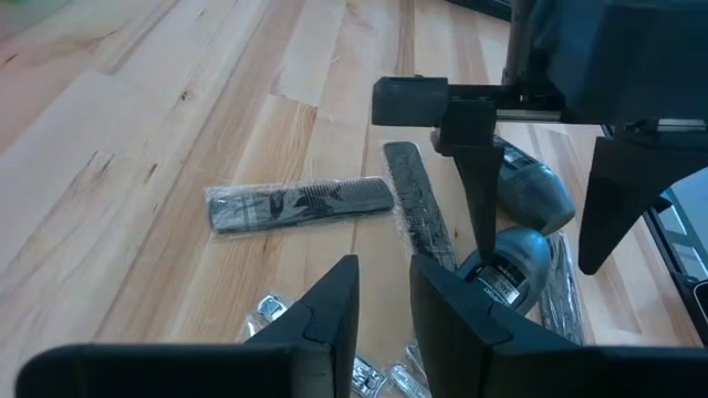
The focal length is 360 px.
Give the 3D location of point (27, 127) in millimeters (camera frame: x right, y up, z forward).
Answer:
(-211, 48, 227)

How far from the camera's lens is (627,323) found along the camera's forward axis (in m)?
0.26

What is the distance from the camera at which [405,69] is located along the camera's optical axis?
0.38m

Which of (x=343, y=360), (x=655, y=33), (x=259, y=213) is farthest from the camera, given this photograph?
(x=259, y=213)

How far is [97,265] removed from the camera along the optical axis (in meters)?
0.19

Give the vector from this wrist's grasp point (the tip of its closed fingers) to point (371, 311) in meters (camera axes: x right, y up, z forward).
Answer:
(-0.001, -0.047, 0.107)

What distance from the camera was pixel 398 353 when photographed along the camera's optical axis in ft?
0.68

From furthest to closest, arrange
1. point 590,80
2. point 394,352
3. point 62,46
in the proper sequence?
point 62,46 > point 394,352 > point 590,80

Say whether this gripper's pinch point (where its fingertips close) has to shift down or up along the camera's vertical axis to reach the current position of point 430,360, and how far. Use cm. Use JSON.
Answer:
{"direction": "down", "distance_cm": 1.8}

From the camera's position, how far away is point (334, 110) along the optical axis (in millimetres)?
312

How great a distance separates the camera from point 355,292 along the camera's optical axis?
84mm

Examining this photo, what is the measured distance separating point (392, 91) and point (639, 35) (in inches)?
3.35

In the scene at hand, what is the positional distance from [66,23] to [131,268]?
233mm

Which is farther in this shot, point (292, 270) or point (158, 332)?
point (292, 270)

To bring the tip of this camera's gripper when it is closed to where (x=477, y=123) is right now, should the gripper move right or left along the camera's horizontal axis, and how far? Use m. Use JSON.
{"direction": "right", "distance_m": 0.044}

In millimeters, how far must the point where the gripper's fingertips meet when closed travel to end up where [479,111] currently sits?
89

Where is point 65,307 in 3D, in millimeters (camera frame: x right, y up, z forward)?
(-145, -53, 177)

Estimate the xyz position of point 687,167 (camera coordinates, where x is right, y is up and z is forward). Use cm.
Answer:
(14.2, 1.5, 15.1)

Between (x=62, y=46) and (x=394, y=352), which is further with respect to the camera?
(x=62, y=46)

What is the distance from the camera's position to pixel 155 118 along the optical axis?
257mm

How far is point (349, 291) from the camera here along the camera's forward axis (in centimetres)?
7.8

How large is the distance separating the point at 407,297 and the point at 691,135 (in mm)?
161

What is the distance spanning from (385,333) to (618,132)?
0.16 metres

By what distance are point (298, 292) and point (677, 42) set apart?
7.61 inches

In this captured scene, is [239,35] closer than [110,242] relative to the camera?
No

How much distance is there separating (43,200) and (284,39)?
245mm

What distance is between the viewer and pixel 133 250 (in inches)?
7.91
